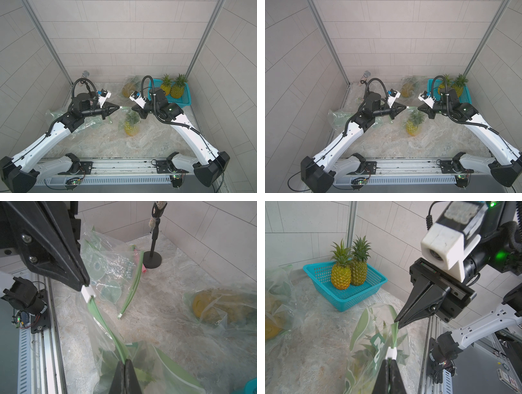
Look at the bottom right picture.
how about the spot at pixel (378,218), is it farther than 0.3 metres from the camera Yes.
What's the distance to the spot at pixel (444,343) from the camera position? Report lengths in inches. 17.1 inches.
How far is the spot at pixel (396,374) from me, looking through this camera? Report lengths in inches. 2.8 inches.
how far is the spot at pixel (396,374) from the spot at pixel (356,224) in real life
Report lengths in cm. 80.8 centimetres.
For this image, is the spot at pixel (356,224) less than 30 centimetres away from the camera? No.
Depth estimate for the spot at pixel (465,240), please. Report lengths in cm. 9.6 centimetres.
